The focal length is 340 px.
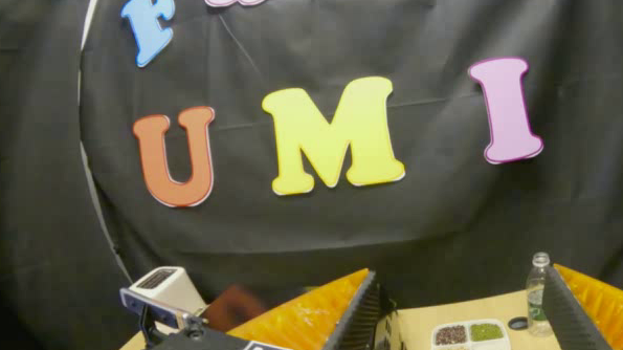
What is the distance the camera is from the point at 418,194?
31.49 inches

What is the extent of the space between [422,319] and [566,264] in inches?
18.57

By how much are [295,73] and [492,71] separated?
0.510 m

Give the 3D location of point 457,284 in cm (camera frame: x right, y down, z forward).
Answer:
(36.8, 35.3, 81.2)

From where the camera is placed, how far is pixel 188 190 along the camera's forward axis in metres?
0.912

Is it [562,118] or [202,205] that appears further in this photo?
[202,205]

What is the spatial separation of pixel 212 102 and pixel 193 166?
19.9cm

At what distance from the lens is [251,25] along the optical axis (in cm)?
84.1

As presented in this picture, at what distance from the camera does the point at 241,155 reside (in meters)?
0.883

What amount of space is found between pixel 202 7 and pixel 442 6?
710 millimetres

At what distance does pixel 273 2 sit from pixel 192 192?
620 mm

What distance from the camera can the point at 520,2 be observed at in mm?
651

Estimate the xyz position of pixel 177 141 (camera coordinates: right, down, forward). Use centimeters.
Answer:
(-39.6, -8.7, 89.1)

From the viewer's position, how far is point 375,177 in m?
0.825

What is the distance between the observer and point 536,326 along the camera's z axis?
509 millimetres

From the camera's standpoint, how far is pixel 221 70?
2.845ft

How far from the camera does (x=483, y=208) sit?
764 mm

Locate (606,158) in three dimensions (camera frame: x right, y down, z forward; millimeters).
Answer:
(790, -31, 645)

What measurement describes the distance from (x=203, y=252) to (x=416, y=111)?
2.493ft

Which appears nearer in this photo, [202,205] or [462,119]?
[462,119]
